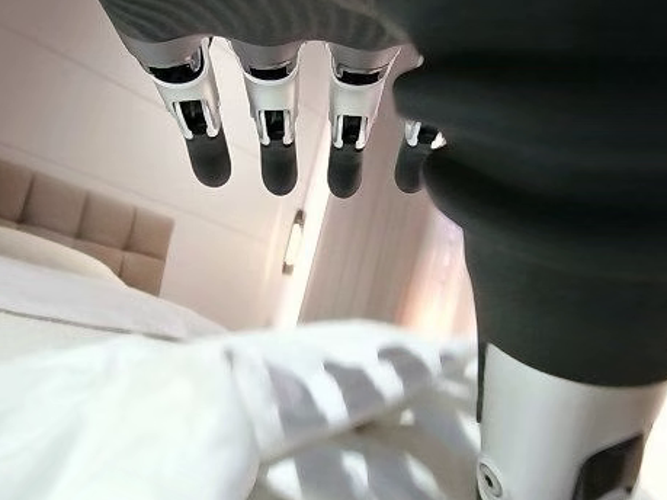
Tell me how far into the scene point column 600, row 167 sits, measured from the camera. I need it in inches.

2.2 inches

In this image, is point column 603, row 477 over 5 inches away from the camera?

no

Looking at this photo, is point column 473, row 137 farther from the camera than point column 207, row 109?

no

